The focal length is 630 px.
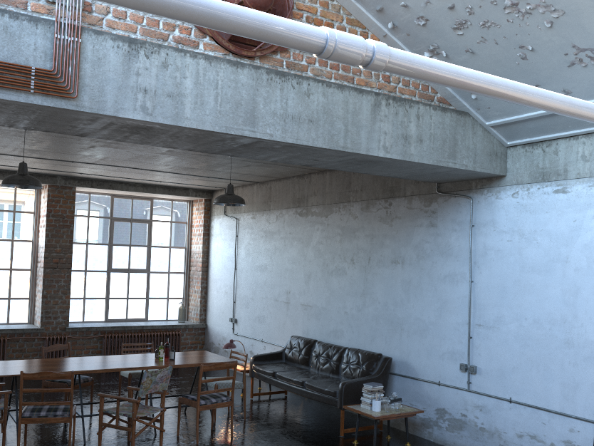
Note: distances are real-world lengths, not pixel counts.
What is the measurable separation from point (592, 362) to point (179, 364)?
4.98m

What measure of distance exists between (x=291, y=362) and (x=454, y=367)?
326 centimetres

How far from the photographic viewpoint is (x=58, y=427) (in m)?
8.37

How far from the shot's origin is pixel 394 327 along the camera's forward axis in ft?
29.9

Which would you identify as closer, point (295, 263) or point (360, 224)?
point (360, 224)

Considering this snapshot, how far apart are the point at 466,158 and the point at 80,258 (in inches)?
372

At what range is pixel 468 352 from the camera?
790cm

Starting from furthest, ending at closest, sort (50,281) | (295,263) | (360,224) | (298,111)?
(50,281) > (295,263) > (360,224) > (298,111)

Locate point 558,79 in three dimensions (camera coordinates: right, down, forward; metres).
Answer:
(2.55, -1.40, 6.20)

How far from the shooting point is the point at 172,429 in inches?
332

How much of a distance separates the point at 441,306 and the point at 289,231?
398 cm

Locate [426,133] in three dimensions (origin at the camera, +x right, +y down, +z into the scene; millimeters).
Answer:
(1410, -975, 6920)

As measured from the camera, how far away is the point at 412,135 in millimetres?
6806

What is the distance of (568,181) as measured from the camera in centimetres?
693

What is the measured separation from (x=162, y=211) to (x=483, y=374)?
30.2 feet

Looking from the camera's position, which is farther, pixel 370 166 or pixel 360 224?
pixel 360 224

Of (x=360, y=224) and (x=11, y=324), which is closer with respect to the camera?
(x=360, y=224)

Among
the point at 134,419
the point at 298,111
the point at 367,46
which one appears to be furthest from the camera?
the point at 134,419

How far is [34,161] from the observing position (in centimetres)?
1089

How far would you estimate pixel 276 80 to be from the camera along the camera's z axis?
5.90 metres

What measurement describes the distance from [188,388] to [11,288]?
4.64 meters

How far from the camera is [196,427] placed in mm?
7845

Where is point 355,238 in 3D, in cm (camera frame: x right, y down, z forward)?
(93, 24, 999)
